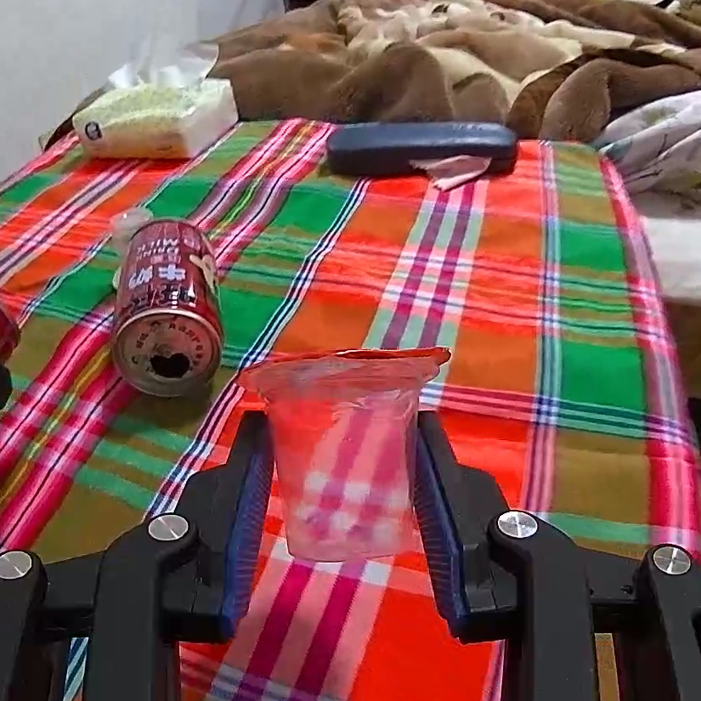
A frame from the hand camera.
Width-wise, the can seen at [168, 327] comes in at 4.4 centimeters.
